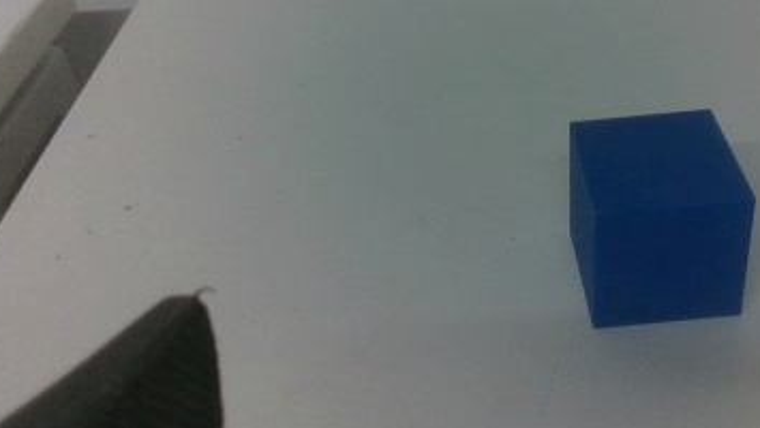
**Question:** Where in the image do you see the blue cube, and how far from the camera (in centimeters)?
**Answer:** column 660, row 217, 29.0 centimetres

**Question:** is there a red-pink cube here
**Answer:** nope

